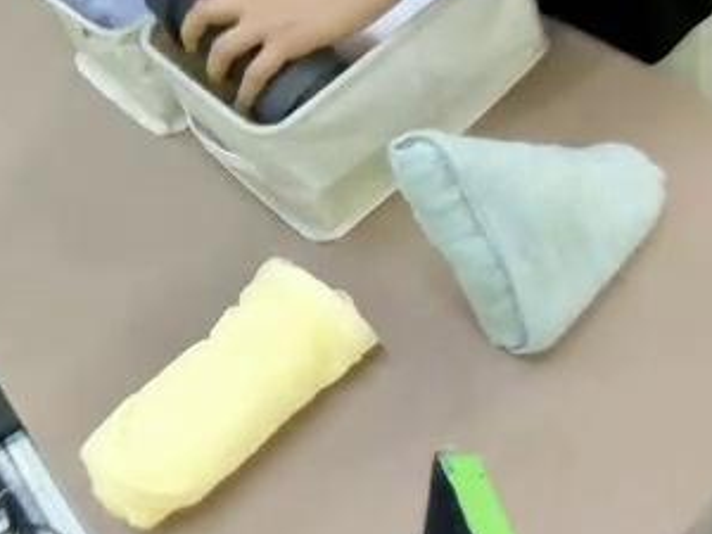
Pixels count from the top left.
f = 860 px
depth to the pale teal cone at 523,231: 52.6 cm
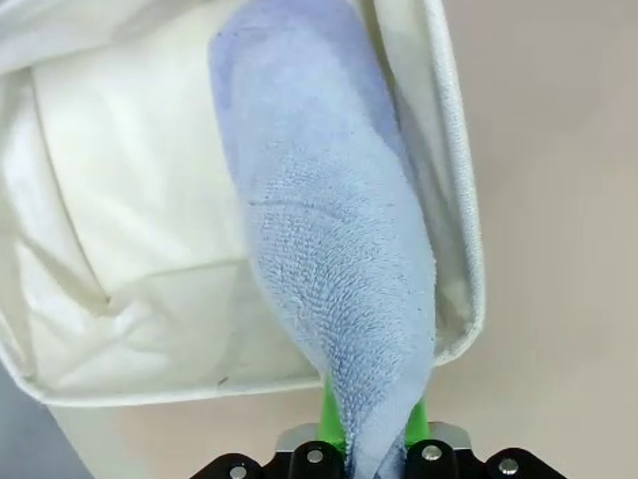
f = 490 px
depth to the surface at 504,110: 30.7 cm
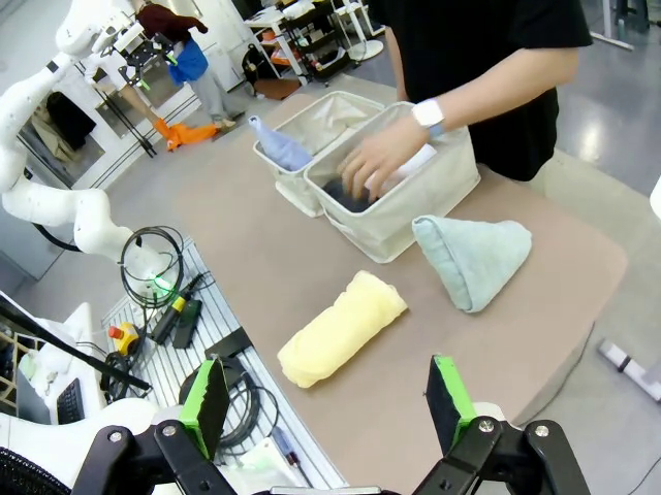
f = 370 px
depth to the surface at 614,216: 139.0 cm
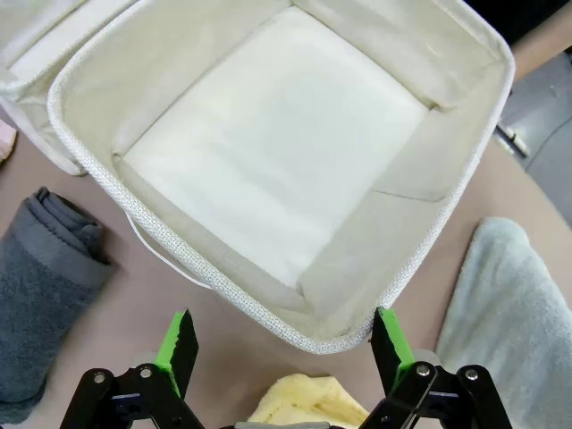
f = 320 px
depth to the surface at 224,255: 24.5 cm
